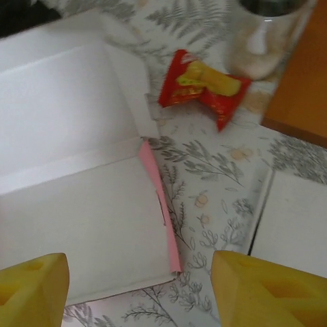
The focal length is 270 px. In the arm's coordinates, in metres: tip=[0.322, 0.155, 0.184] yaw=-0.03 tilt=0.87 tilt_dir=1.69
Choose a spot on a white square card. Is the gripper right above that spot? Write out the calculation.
White square card: pixel (312, 225)
Going straight down, the gripper lands at: (170, 274)
Offset right in the image ≈ 0.118 m
Offset up in the image ≈ 0.034 m
Image right, in the arm's axes = (cos(yaw), sin(yaw)) = (cos(-0.03), sin(-0.03)) = (1.000, -0.030)
Image up, in the arm's axes = (-sin(yaw), cos(yaw)) = (0.030, 1.000)
Move = offset right × image right + offset up × image up = 0.118 × (1.000, -0.030) + 0.034 × (0.030, 1.000) = (0.119, 0.030) m
Goal = tip + move = (0.322, 0.155) + (0.119, 0.030) = (0.441, 0.185) m
Length of the move = √(0.119² + 0.030²) = 0.123 m
Lined up (within 0.02 m)? 0.123 ≥ 0.02, so no
